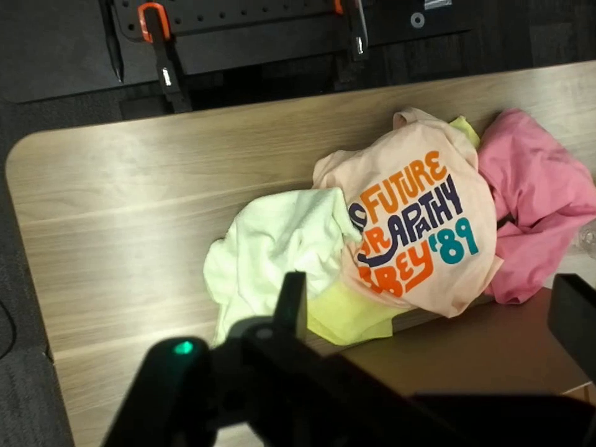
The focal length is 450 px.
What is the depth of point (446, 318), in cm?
69.4
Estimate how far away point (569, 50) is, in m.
1.513
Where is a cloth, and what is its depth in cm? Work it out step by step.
Pixel: (547, 200)
Endpoints: (537, 123), (545, 278)
Size in pixels = sqrt((545 - 537)**2 + (278 - 123)**2) = 155 px
Actual size ~ 24.6 cm
Distance from the camera = focal length * actual size / size in pixels = 450 * 24.6 / 155 = 71.4 cm
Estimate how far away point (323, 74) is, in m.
1.328
